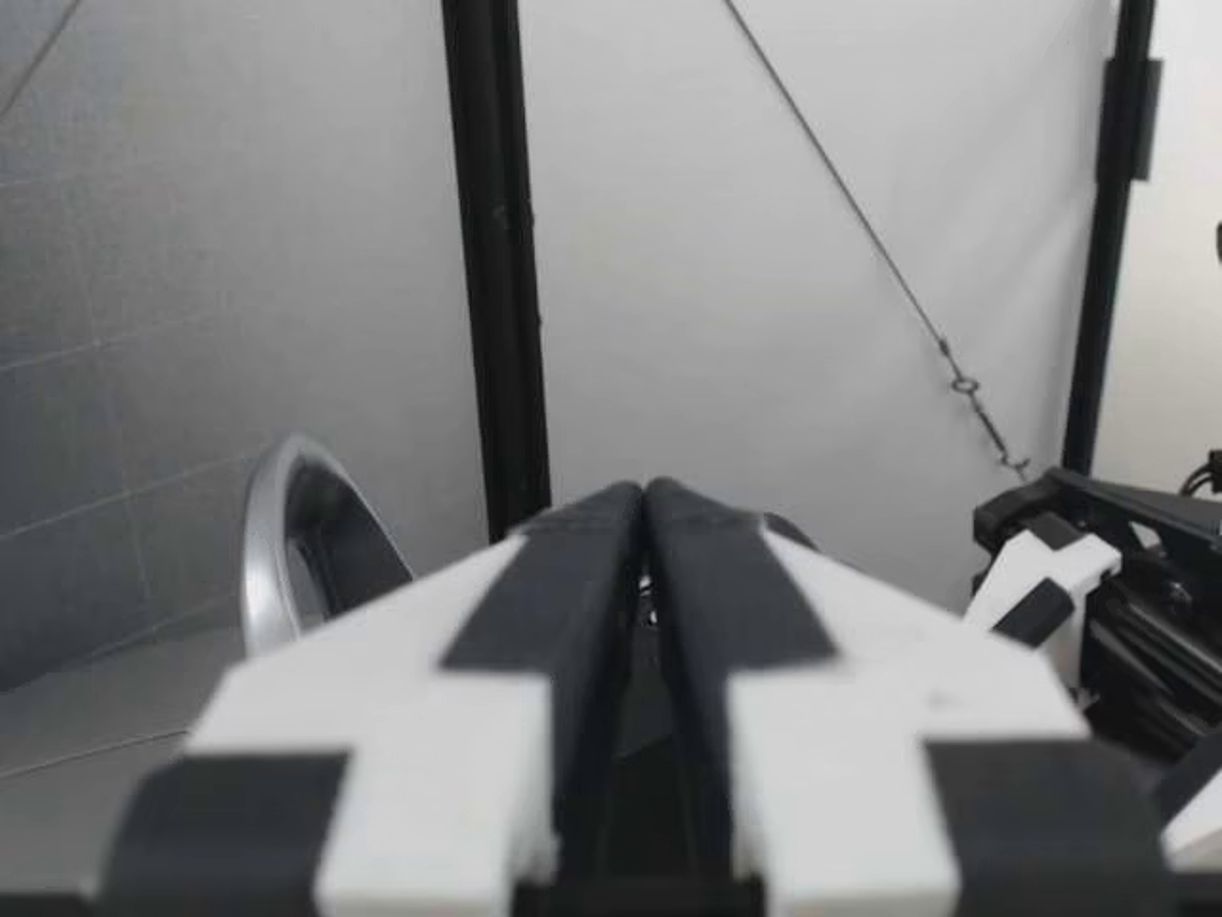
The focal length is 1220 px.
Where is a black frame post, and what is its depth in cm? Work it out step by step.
Pixel: (472, 75)
Opposite edges: (467, 270), (534, 264)
Size in the image = sqrt((534 - 467)^2 + (270 - 264)^2) = 67 px
Physical size: about 2.5 cm
Depth = focal length * physical size / size in the image = 1220 * 2.5 / 67 = 45.5 cm
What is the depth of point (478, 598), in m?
0.081
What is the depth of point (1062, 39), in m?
0.698
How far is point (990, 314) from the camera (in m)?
0.719
